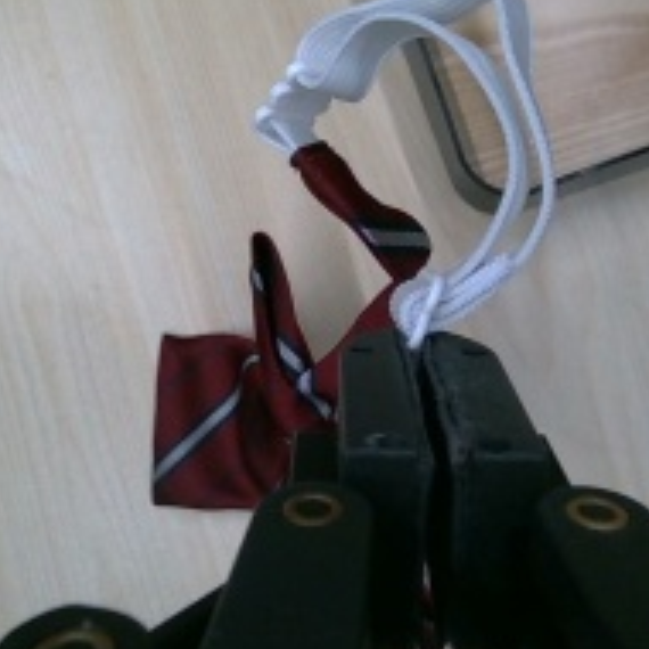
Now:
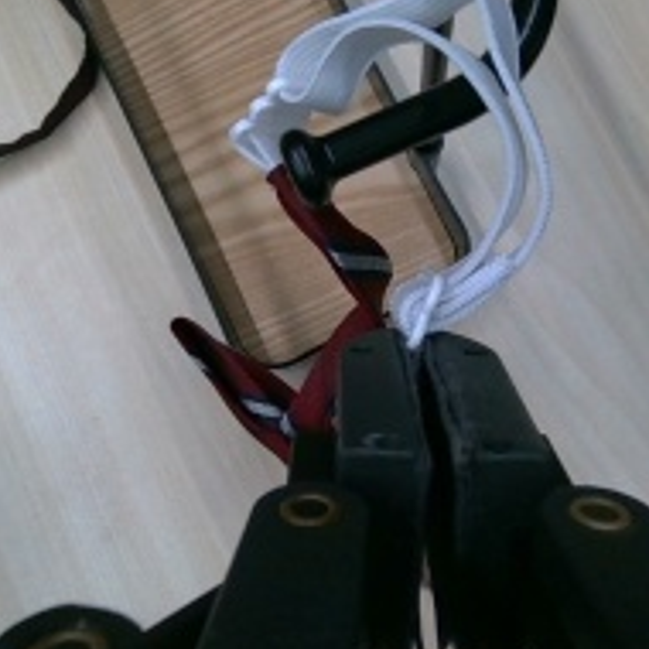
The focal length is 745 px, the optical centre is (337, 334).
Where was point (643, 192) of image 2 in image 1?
out of view
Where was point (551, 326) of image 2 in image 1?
out of view
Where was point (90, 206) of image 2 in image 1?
[292, 6]
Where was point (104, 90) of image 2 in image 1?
out of view
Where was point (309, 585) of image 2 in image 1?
on the gripper
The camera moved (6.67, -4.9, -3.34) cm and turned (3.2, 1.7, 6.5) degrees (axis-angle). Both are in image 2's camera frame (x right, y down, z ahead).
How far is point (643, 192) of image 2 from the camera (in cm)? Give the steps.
Same point in image 1: out of view, so can't triangulate
Estimated depth ≈ 31.2 cm
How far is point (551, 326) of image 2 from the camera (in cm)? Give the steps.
Same point in image 1: out of view, so can't triangulate
Estimated depth ≈ 30.6 cm
